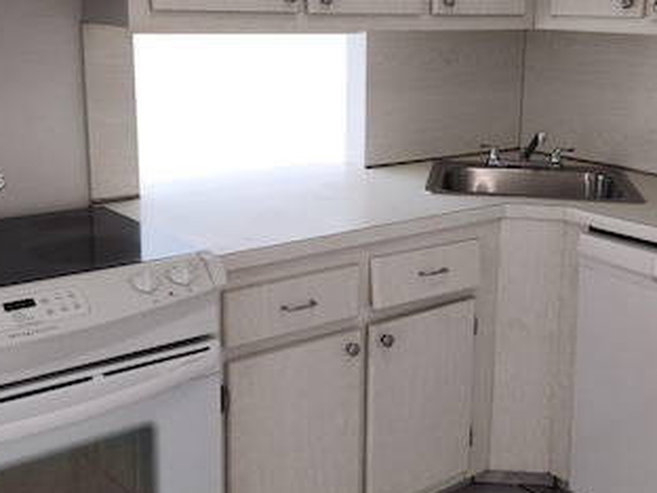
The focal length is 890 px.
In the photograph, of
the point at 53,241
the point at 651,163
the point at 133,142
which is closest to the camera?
the point at 53,241

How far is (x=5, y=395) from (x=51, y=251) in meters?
0.36

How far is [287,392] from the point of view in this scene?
6.79 ft

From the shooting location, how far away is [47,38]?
2142 mm

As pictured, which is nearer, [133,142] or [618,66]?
[133,142]

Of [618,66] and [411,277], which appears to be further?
[618,66]

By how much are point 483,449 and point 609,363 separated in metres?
0.49

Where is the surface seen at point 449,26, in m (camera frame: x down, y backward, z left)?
(-0.63, -2.49, -0.34)

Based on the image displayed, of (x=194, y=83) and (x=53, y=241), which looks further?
(x=194, y=83)

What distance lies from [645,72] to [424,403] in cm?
127

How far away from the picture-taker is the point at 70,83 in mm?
2201

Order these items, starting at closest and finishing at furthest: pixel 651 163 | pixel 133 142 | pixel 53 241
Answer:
pixel 53 241 < pixel 133 142 < pixel 651 163

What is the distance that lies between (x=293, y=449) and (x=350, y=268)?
1.44ft

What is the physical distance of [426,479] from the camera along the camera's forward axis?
7.90ft

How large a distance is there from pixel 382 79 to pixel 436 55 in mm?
230

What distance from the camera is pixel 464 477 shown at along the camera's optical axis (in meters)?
2.52

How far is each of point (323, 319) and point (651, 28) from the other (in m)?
1.21

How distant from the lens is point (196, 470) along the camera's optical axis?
1913mm

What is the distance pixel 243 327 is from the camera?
196 cm

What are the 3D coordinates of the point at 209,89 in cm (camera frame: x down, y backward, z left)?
(-45, -257, 34)

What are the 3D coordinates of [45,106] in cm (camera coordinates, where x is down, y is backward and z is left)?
(-34, -218, 67)

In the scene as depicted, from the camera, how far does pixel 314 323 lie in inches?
81.2

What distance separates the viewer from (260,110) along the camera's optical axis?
2.69 meters
